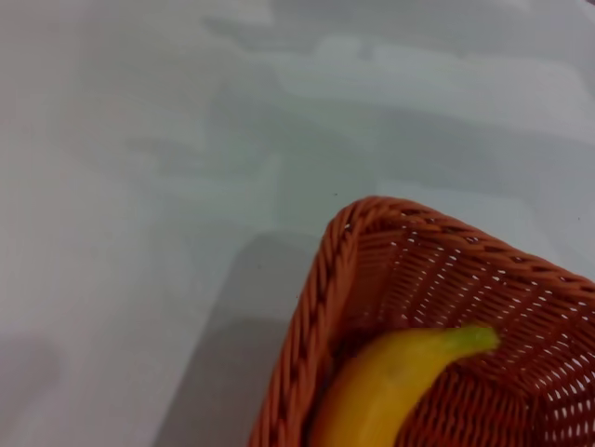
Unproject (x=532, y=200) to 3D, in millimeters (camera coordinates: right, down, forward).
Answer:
(163, -17, 387)

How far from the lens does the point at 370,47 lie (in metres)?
0.416

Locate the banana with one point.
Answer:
[390,382]

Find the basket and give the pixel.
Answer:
(321, 289)

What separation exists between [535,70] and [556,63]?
0.024 metres

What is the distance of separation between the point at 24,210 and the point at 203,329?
0.114 metres

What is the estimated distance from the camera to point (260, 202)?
0.339 m

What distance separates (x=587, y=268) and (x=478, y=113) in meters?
0.129

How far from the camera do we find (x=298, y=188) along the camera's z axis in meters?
0.349

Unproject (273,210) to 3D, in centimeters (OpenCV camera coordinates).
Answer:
(-1.0, -0.9, 33.9)

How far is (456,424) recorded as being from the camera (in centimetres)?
28.9

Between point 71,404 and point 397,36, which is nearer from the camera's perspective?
point 71,404

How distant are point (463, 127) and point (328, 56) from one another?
0.107 m

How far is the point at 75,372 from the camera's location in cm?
27.1

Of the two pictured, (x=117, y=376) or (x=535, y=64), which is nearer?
(x=117, y=376)

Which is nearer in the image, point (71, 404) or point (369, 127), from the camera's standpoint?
point (71, 404)

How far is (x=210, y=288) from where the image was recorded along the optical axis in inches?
12.09

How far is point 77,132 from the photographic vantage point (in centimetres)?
32.5

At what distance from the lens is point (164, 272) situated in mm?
304
